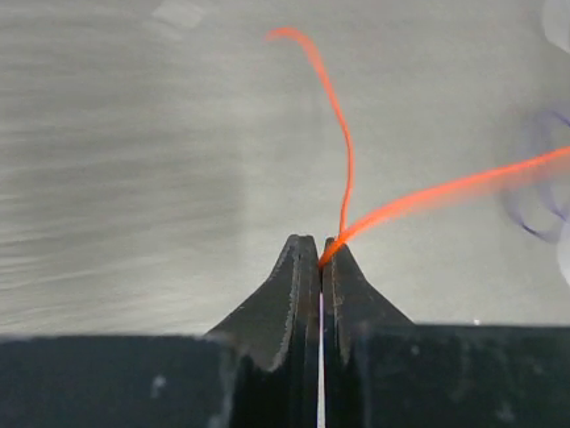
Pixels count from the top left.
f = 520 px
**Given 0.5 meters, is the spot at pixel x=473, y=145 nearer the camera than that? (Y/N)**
Y

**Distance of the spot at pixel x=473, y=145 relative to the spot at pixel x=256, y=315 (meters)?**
0.231 meters

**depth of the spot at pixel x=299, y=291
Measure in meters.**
0.103 meters

